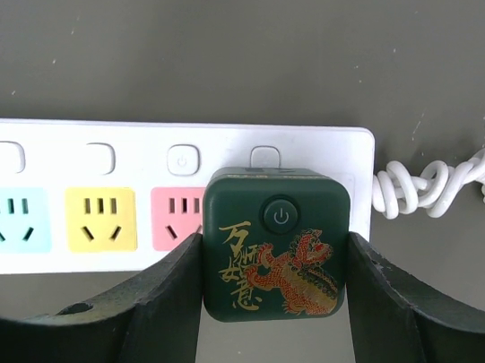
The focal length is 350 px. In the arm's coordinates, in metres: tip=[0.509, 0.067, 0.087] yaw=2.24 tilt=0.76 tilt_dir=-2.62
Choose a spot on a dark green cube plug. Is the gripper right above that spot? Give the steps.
Dark green cube plug: at (275, 222)
Spot straight below the gripper: (278, 241)
Error right in the picture ~ -0.004 m
Error up in the picture ~ 0.012 m
Picture right, in the arm's axes = (cos(yaw), sin(yaw)) = (cos(2.24), sin(2.24)) = (-0.620, 0.784)
Picture up, in the arm's axes = (-sin(yaw), cos(yaw)) = (-0.784, -0.620)
Move = error right * picture right + error up * picture up = -0.004 * (-0.620, 0.784) + 0.012 * (-0.784, -0.620) = (-0.007, -0.011) m
Target = tip + move = (0.509, 0.067) + (-0.007, -0.011) = (0.502, 0.056) m
Length of the move = sqrt((-0.007)**2 + (-0.011)**2) = 0.013 m
Lined up (within 0.02 m)? 0.013 < 0.02, so yes
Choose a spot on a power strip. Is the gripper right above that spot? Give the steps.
Power strip: at (100, 195)
Spot straight below the gripper: (278, 241)
Error right in the picture ~ -0.084 m
Error up in the picture ~ 0.014 m
Picture right, in the arm's axes = (cos(yaw), sin(yaw)) = (cos(2.24), sin(2.24)) = (-0.620, 0.784)
Picture up, in the arm's axes = (-sin(yaw), cos(yaw)) = (-0.784, -0.620)
Move = error right * picture right + error up * picture up = -0.084 * (-0.620, 0.784) + 0.014 * (-0.784, -0.620) = (0.041, -0.075) m
Target = tip + move = (0.509, 0.067) + (0.041, -0.075) = (0.550, -0.008) m
Length of the move = sqrt(0.041**2 + (-0.075)**2) = 0.085 m
Lined up (within 0.02 m)? 0.085 >= 0.02, so no
